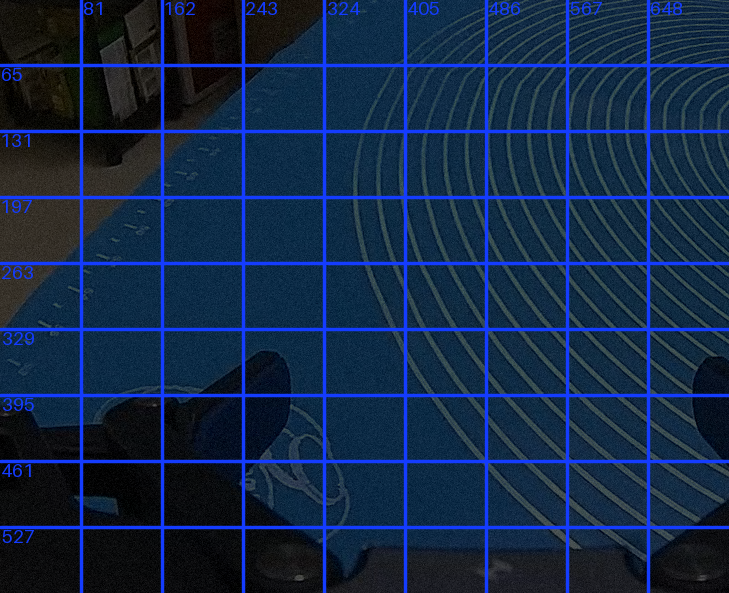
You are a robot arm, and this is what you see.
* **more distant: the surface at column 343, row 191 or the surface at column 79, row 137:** the surface at column 79, row 137
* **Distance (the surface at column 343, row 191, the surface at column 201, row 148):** 7.7 cm
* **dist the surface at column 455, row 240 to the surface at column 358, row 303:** 4.8 cm
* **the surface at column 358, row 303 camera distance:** 23.8 cm
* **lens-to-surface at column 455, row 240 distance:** 25.8 cm
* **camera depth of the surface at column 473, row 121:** 31.8 cm
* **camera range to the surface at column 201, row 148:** 30.9 cm
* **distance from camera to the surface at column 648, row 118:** 31.5 cm
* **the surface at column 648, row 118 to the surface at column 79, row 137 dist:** 110.5 cm
